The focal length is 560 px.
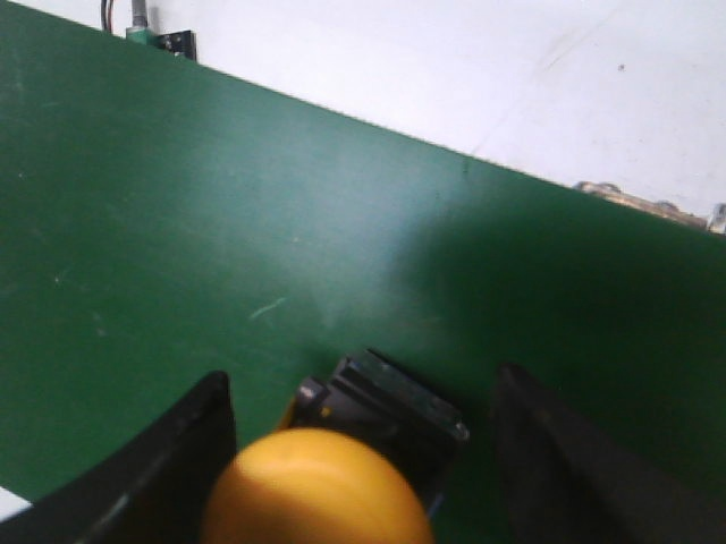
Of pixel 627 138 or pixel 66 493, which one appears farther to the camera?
pixel 627 138

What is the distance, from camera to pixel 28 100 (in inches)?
7.02

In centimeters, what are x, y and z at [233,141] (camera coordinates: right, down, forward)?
(-3.7, -3.5, 16.6)

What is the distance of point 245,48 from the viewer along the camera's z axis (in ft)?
0.781

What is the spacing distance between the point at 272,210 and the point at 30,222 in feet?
0.265

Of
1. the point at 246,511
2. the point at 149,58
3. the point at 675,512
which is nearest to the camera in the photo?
the point at 675,512

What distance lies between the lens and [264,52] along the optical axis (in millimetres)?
236

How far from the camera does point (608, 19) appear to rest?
213mm

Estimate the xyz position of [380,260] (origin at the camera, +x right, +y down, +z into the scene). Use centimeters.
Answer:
(0.6, 0.0, 15.8)

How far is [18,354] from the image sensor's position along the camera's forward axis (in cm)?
18.0

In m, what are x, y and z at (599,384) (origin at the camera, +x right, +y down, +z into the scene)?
(0.063, 0.033, 0.148)

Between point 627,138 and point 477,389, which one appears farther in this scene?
point 627,138

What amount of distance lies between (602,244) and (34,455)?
183 millimetres

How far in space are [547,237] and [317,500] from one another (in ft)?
0.309

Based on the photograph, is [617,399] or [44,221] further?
[44,221]

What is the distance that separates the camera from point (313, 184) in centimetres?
16.1

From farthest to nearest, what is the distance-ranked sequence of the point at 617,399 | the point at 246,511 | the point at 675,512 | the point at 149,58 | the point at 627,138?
the point at 627,138
the point at 149,58
the point at 617,399
the point at 246,511
the point at 675,512

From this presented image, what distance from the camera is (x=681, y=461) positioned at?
14.4 centimetres

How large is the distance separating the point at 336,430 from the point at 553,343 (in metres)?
0.063

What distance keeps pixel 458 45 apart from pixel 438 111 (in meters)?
0.027

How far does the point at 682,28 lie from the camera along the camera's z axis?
0.208 metres

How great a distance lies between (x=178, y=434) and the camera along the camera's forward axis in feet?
0.283

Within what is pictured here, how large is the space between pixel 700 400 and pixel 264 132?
0.137 meters
